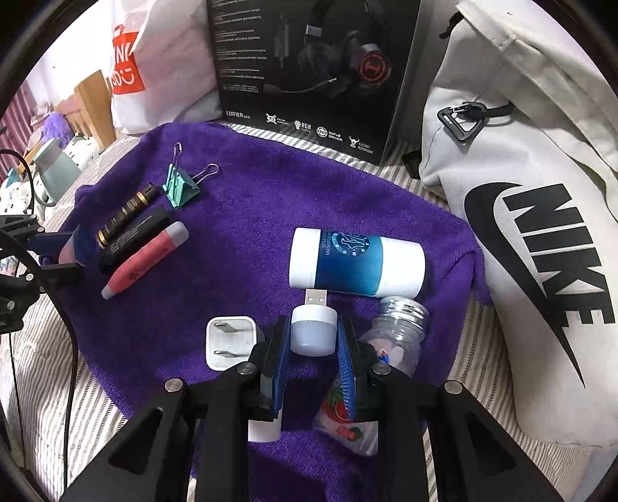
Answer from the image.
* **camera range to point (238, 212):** 17.8 centimeters.
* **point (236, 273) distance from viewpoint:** 15.4 centimeters.
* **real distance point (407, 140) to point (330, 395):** 26.5 centimeters.
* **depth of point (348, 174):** 16.0 centimeters.
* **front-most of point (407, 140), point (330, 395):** Point (330, 395).
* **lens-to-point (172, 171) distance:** 17.6 centimeters.
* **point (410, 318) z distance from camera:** 11.3 centimeters.
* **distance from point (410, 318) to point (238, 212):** 14.4 centimeters.
